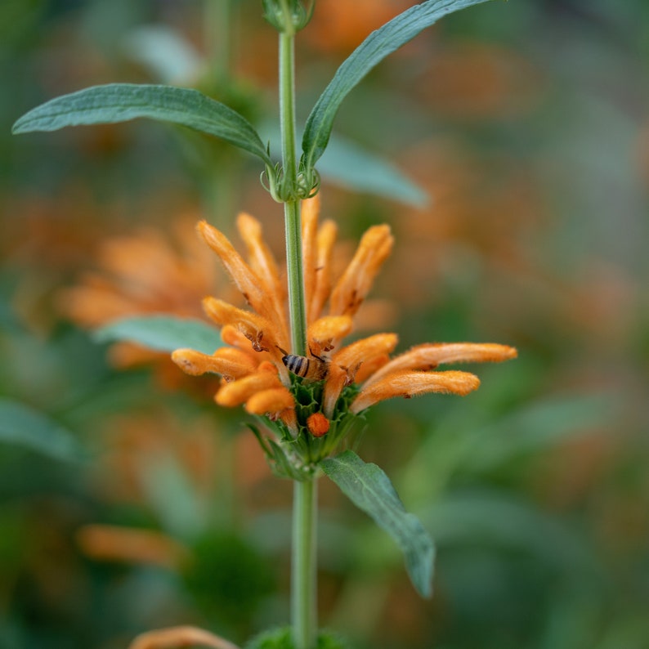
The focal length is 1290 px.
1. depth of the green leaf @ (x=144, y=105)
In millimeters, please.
296 millimetres
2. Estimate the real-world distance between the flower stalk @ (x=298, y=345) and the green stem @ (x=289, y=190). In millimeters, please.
40 millimetres
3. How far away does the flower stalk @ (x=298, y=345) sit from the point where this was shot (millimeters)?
319 millimetres
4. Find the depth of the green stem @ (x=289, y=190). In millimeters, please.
304 millimetres
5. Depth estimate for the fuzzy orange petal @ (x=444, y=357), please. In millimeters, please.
326 millimetres
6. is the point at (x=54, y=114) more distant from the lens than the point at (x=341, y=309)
no
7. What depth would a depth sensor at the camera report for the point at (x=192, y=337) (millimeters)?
348 millimetres
